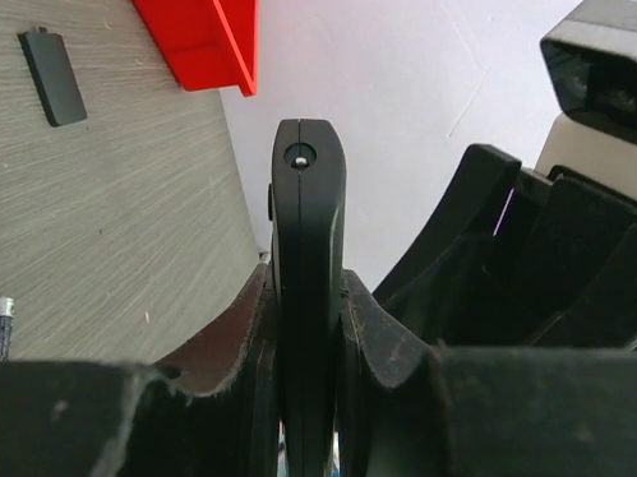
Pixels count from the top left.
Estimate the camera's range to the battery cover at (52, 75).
It's about 306 mm away.
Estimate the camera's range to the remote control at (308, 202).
It's about 88 mm away.
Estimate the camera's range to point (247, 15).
It's about 590 mm away.
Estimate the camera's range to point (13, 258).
It's about 258 mm away.
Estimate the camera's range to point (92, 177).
It's about 341 mm away.
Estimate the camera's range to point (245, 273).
It's about 663 mm away.
